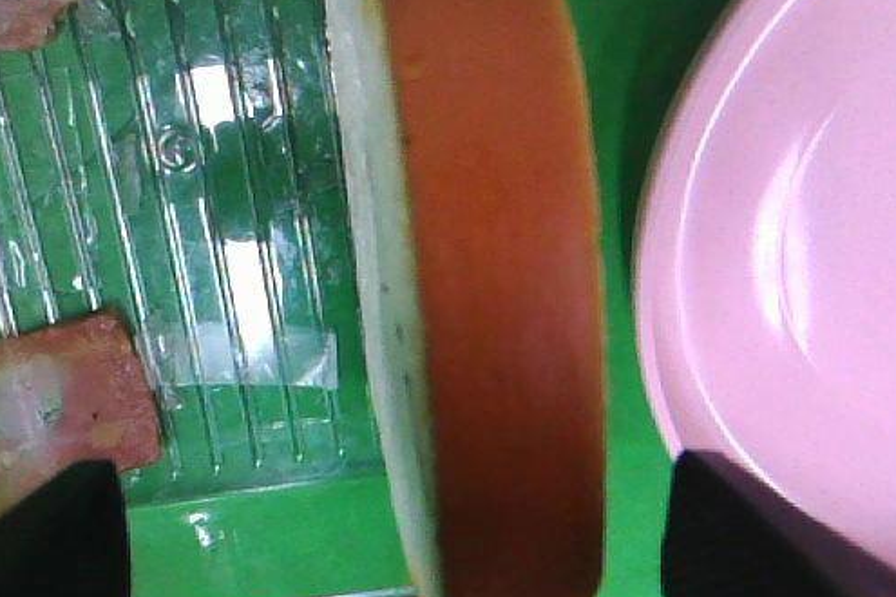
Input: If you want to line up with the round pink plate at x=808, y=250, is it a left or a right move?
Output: The round pink plate at x=808, y=250? right.
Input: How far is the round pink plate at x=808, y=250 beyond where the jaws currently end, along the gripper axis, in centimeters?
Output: 10.8 centimeters along the approach axis.
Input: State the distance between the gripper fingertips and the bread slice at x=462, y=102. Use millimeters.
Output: Around 62 millimeters, I'd say.
